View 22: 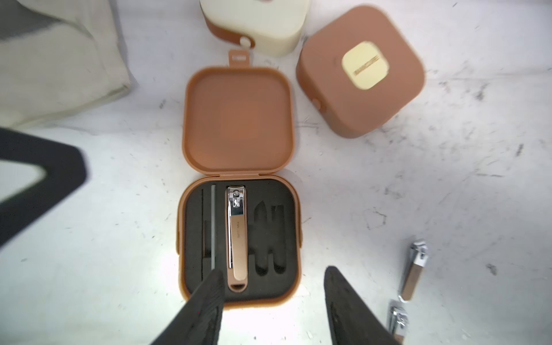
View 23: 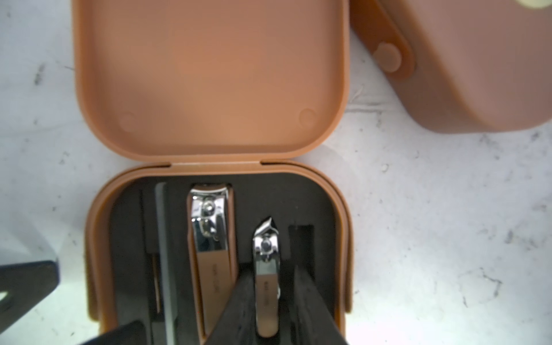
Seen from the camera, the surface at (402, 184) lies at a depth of 99 mm.
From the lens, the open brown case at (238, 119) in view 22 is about 196 mm away.
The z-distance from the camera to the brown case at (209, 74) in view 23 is 85 mm.
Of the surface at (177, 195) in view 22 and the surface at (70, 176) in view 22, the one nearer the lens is the surface at (70, 176) in view 22.
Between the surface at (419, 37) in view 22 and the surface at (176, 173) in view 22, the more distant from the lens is the surface at (419, 37) in view 22.
